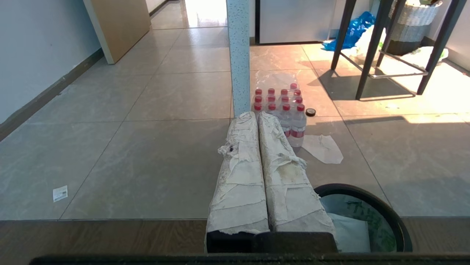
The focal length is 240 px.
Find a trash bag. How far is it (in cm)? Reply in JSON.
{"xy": [360, 24], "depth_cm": 195.3}
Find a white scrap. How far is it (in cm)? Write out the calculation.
Location: (320, 145)
Opposite edges: (304, 148), (339, 149)
Apparent size = sqrt((339 - 304)^2 + (149 - 148)^2) = 35 px
Real size: about 16.8 cm
Depth = focal length * real size / apparent size = 240 * 16.8 / 35 = 115.2 cm
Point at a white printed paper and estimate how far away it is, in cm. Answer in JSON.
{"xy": [61, 191], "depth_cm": 97.7}
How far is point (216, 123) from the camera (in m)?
1.31
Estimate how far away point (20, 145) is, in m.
1.22
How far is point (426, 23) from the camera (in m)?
1.77
